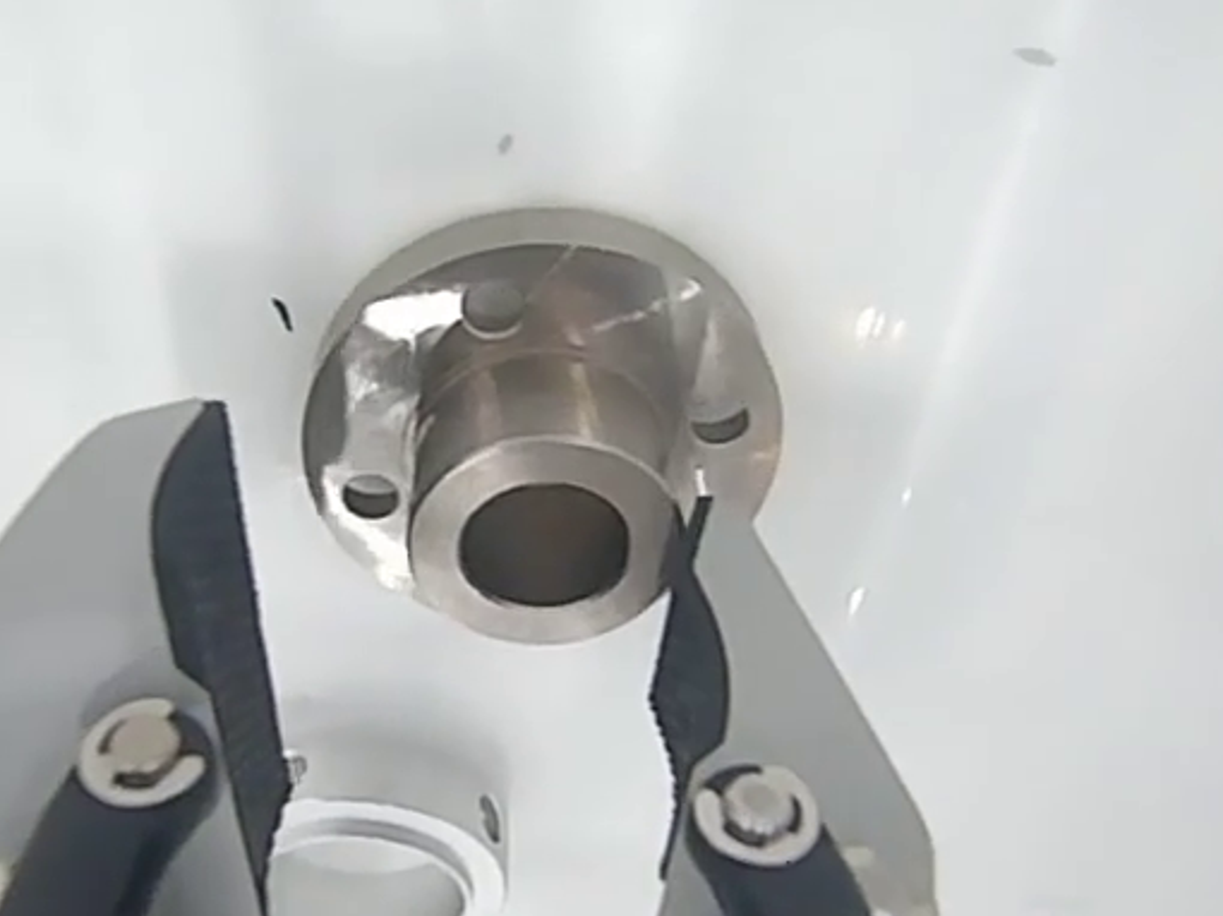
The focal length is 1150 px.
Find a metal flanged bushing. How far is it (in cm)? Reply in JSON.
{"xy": [526, 396], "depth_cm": 11.7}
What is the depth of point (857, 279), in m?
0.130
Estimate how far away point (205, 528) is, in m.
0.110
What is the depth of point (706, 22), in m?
0.112
